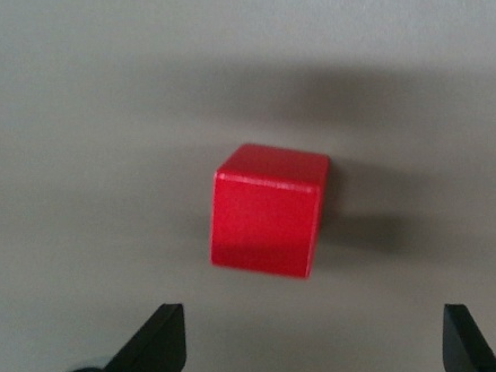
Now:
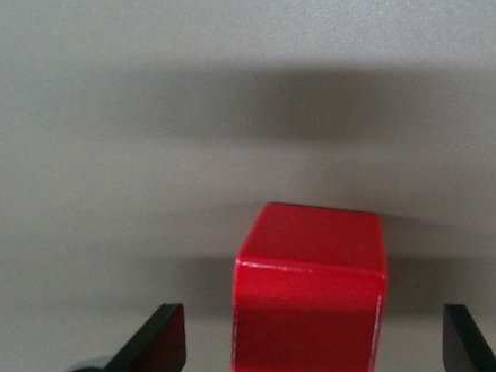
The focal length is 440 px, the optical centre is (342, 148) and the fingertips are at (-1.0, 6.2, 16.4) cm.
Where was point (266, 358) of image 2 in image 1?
[234, 246]
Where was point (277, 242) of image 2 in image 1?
[247, 165]
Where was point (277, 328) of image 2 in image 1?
[243, 224]
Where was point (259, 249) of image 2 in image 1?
[234, 169]
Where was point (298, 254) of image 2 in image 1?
[262, 173]
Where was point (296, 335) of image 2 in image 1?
[257, 229]
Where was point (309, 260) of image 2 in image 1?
[268, 177]
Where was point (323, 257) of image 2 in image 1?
[279, 175]
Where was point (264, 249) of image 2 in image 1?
[238, 169]
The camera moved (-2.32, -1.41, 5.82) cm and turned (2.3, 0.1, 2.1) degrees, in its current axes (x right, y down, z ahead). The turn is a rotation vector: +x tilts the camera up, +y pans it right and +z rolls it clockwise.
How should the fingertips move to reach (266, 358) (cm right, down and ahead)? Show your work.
Same point in image 1: (234, 246)
Lens distortion: small
With the camera's turn undone = (234, 246) rotated by (-2.3, -0.1, -2.1) degrees = (236, 269)
Shift in y = 269 - 358 = -89 px
Pixels from centre = 269 - 148 = 121 px
Depth = (focal length × move down - pixels from centre × move ahead) / shift = (440 × (-1.41) - 121 × 5.82) / (-89) = (-620.4 - 704.22) / (-89) = -1324.62 / (-89) = 14.9 cm
Right of the camera = (x - centre x) × depth / focal length = (266 - 342) × 14.9 / 440 = -2.6 cm
Down from the camera = (y - centre y) × depth / focal length = (358 - 148) × 14.9 / 440 = 7.1 cm
Offset = (right, down, depth) - fingertips = (-2.6, 7.1, 14.9) - (-1.0, 6.2, 16.4) = (-1.6, 0.9, -1.5) cm
Between the fingers? yes
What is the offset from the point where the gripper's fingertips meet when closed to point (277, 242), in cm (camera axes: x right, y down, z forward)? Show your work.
Same point in image 1: (247, 165)
Lens distortion: small
With the camera's turn undone = (247, 165) rotated by (-2.3, -0.1, -2.1) degrees = (247, 186)
Shift in y = 186 - 242 = -56 px
Pixels from centre = 186 - 148 = 38 px
Depth = (focal length × move down - pixels from centre × move ahead) / shift = (440 × (-1.41) - 38 × 5.82) / (-56) = (-620.4 - 221.16) / (-56) = -841.56 / (-56) = 15.0 cm
Right of the camera = (x - centre x) × depth / focal length = (277 - 342) × 15.0 / 440 = -2.2 cm
Down from the camera = (y - centre y) × depth / focal length = (242 - 148) × 15.0 / 440 = 3.2 cm
Offset = (right, down, depth) - fingertips = (-2.2, 3.2, 15.0) - (-1.0, 6.2, 16.4) = (-1.2, -3.0, -1.4) cm
Between the fingers? no
